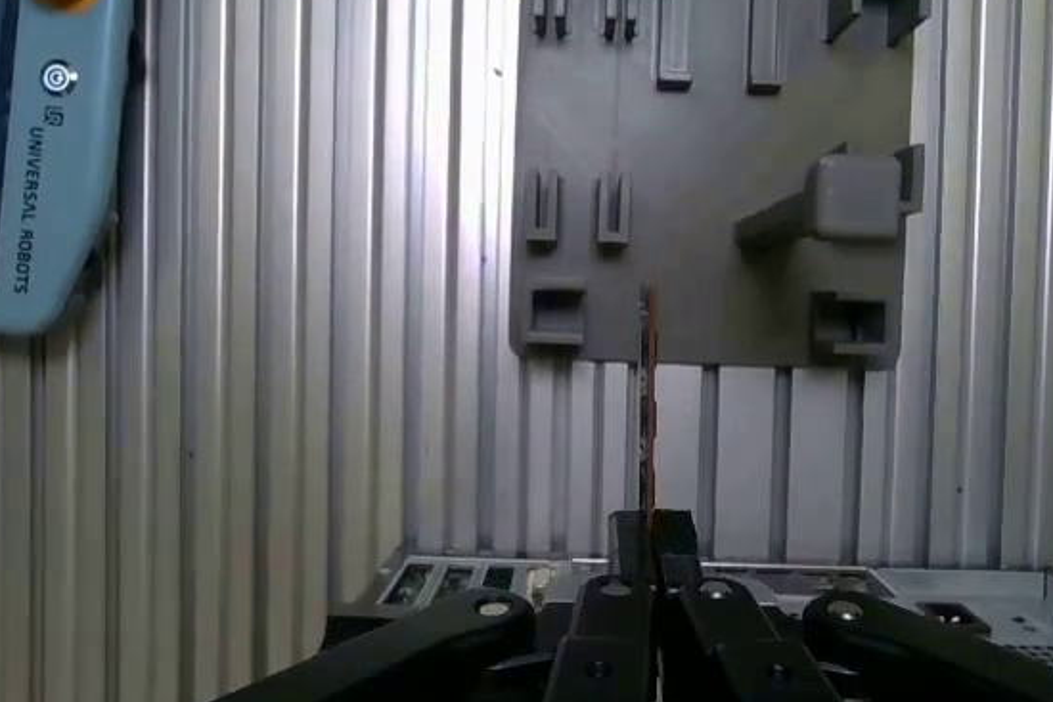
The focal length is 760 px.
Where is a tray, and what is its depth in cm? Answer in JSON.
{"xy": [713, 153], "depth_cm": 39.2}
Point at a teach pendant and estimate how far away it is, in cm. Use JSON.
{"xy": [43, 96], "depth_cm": 35.1}
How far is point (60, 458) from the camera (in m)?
0.398
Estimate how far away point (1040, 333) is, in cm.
40.5
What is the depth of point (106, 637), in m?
0.402
